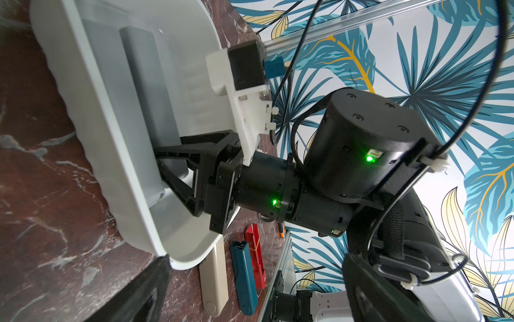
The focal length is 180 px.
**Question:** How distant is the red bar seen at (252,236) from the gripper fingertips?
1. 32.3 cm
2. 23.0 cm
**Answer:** 1

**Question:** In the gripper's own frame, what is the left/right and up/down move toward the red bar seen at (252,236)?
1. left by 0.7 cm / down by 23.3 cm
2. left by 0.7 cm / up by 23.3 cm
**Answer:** 1

